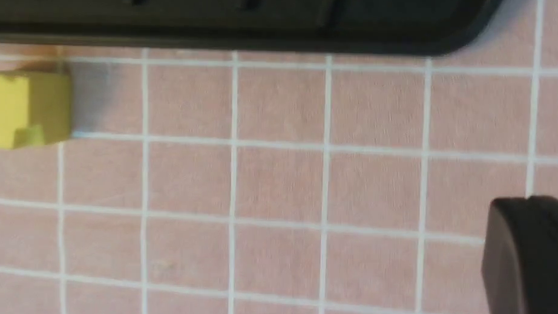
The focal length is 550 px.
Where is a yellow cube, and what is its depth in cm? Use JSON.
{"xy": [17, 108], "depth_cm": 28.2}
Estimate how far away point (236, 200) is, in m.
0.303
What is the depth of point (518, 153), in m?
0.276
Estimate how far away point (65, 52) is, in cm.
31.1
